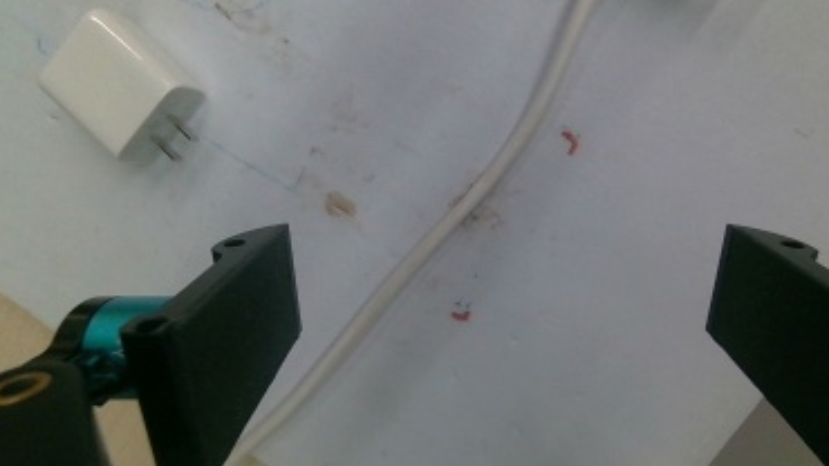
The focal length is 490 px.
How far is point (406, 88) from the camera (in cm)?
22.6
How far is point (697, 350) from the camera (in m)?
0.230
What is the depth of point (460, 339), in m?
0.238
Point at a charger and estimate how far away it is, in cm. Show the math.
Pixel: (117, 81)
Edges: (87, 129), (158, 51)
Apparent span = √((158 - 87)² + (129 - 51)²) = 105 px
Physical span ≈ 4.6 cm
Distance from the camera = focal length · physical span / apparent span = 490 · 4.6 / 105 = 21.5 cm
